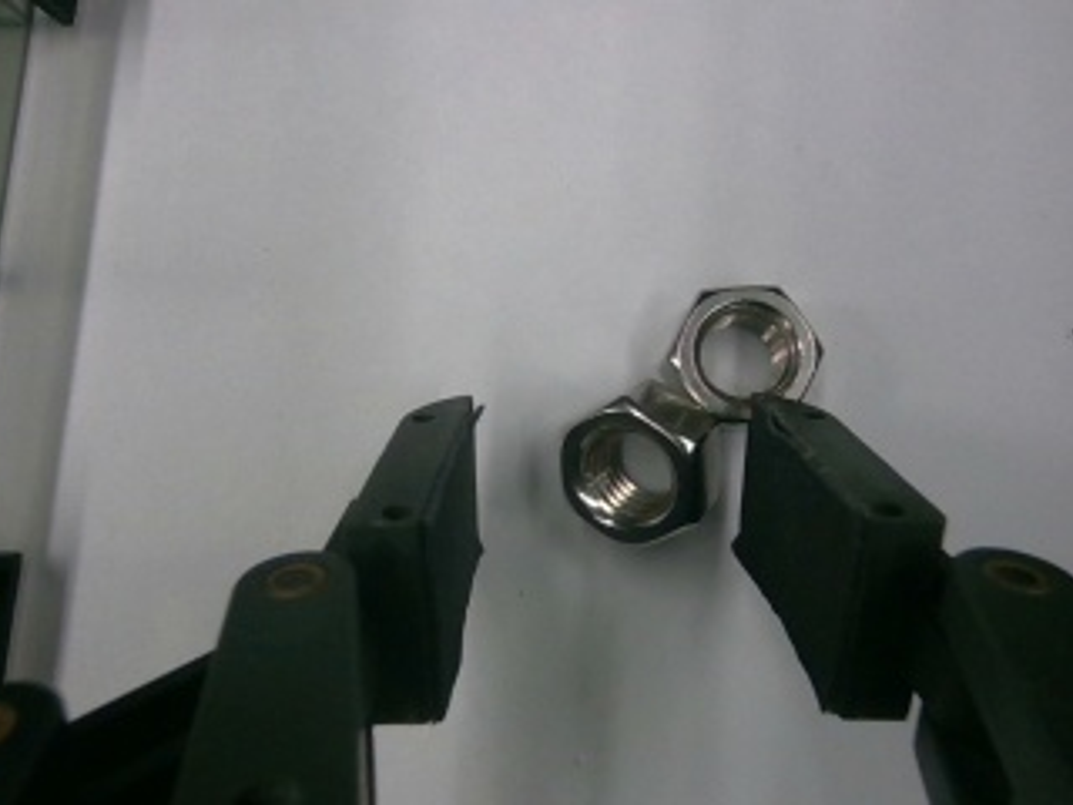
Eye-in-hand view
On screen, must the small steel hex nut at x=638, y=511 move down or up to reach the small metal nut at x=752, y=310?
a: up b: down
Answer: a
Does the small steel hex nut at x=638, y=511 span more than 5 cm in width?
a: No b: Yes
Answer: a
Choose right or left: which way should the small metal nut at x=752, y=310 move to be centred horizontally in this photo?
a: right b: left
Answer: b
